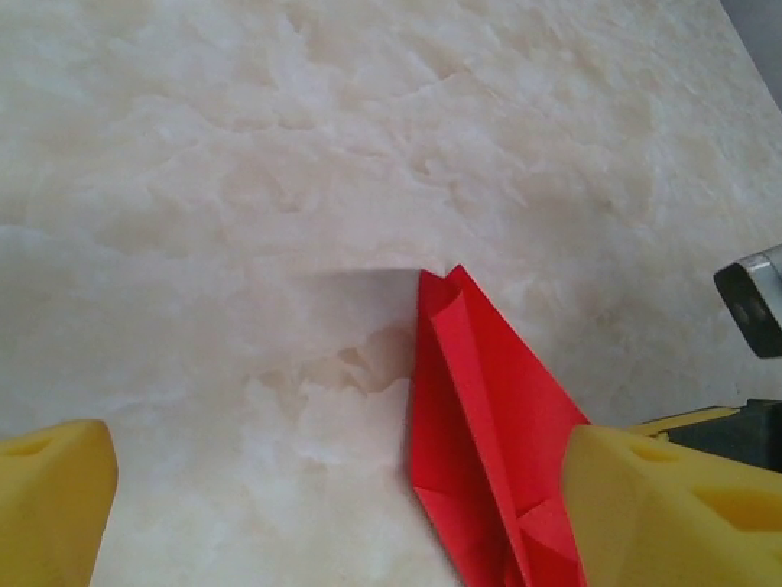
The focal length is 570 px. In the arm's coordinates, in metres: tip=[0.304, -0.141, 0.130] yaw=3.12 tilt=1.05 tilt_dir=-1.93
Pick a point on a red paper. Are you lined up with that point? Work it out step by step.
Red paper: at (493, 420)
Going straight down, the gripper lands at: (161, 502)
Offset right in the picture ≈ 0.127 m
Offset up in the picture ≈ 0.036 m
Picture right, in the arm's axes = (cos(yaw), sin(yaw)) = (cos(3.12), sin(3.12)) = (-1.000, 0.022)
Picture up, in the arm's axes = (-sin(yaw), cos(yaw)) = (-0.022, -1.000)
Move = offset right · picture right + offset up · picture up = 0.127 · (-1.000, 0.022) + 0.036 · (-0.022, -1.000) = (-0.128, -0.033) m
New position = tip + move = (0.304, -0.141) + (-0.128, -0.033) = (0.176, -0.174) m
Length of the move = √((-0.128)² + (-0.033)²) = 0.132 m
Lined up (within 0.02 m)? 0.132 ≥ 0.02, so no
